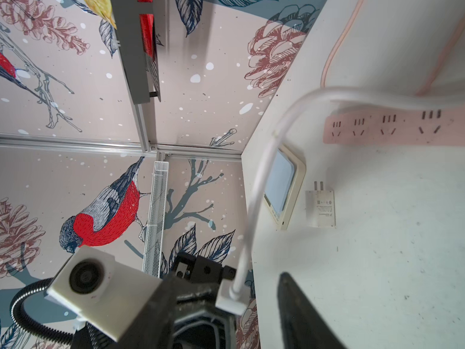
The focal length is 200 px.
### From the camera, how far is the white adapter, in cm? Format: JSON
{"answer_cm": 34.9}

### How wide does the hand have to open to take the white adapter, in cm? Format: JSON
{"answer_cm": 4.9}

